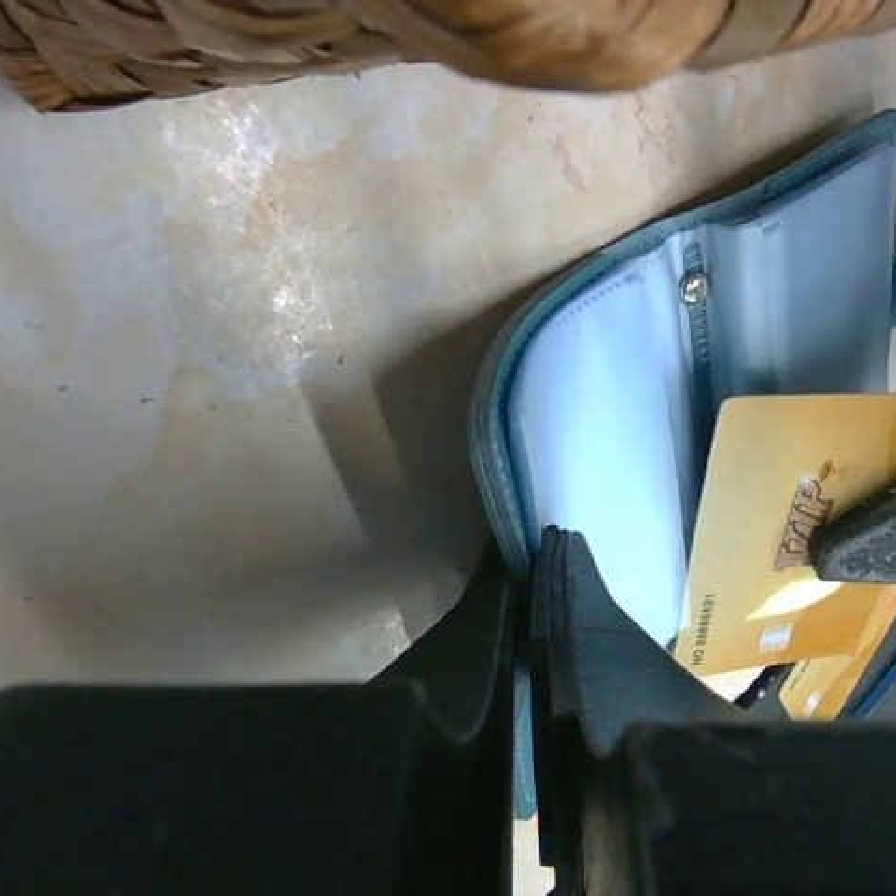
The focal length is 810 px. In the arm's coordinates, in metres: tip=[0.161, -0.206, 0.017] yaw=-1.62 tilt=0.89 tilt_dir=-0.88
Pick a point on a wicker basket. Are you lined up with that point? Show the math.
Wicker basket: at (88, 55)
Spot straight below the gripper: (509, 538)
Error right in the image ≈ -0.067 m
Error up in the image ≈ 0.077 m
Image right, in the arm's axes = (cos(yaw), sin(yaw)) = (cos(-1.62), sin(-1.62)) = (-0.049, -0.999)
Image up, in the arm's axes = (-sin(yaw), cos(yaw)) = (0.999, -0.049)
Move = error right · image right + error up · image up = -0.067 · (-0.049, -0.999) + 0.077 · (0.999, -0.049) = (0.080, 0.063) m
Goal = tip + move = (0.161, -0.206) + (0.080, 0.063) = (0.241, -0.143) m
Distance to move = √(0.080² + 0.063²) = 0.102 m
Lined up (within 0.02 m)? 0.102 ≥ 0.02, so no
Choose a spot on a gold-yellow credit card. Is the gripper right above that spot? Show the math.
Gold-yellow credit card: at (809, 452)
Spot straight below the gripper: (509, 538)
Error right in the image ≈ 0.063 m
Error up in the image ≈ 0.010 m
Image right, in the arm's axes = (cos(yaw), sin(yaw)) = (cos(-1.62), sin(-1.62)) = (-0.049, -0.999)
Image up, in the arm's axes = (-sin(yaw), cos(yaw)) = (0.999, -0.049)
Move = error right · image right + error up · image up = 0.063 · (-0.049, -0.999) + 0.010 · (0.999, -0.049) = (0.007, -0.063) m
Goal = tip + move = (0.161, -0.206) + (0.007, -0.063) = (0.168, -0.269) m
Distance to move = √(0.007² + (-0.063)²) = 0.063 m
Lined up (within 0.02 m)? 0.063 ≥ 0.02, so no
